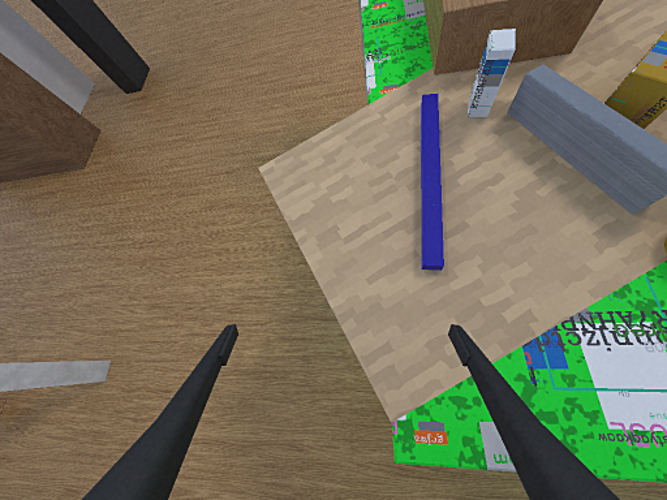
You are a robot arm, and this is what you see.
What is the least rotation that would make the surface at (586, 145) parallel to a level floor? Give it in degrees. 90°
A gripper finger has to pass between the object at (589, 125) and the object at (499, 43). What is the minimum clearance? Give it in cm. 1.9 cm
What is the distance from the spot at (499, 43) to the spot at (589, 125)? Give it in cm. 10.1 cm
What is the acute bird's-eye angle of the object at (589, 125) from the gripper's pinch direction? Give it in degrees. 63°
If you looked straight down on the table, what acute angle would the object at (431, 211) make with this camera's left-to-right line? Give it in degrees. 83°
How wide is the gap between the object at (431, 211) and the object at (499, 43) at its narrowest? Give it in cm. 3.1 cm
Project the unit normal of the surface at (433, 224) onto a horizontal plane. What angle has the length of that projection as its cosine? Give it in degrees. 90°
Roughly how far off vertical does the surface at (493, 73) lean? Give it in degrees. 0°
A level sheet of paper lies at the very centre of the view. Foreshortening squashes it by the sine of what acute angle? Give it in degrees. 66°
